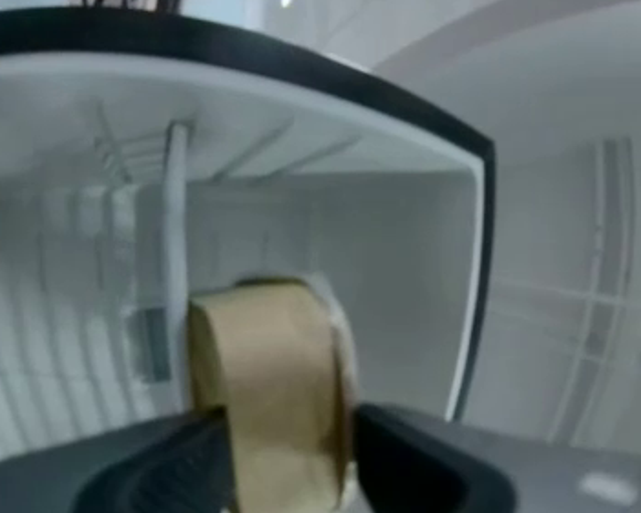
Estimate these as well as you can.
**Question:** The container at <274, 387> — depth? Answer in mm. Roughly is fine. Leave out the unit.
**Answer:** 87

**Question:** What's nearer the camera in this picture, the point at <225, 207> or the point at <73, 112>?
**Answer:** point at <73, 112>

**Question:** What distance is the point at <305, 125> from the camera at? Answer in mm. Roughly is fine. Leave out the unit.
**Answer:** 127

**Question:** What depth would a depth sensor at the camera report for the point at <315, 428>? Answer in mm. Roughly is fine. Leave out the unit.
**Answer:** 89

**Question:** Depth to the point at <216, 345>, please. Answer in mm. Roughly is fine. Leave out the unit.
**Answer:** 87

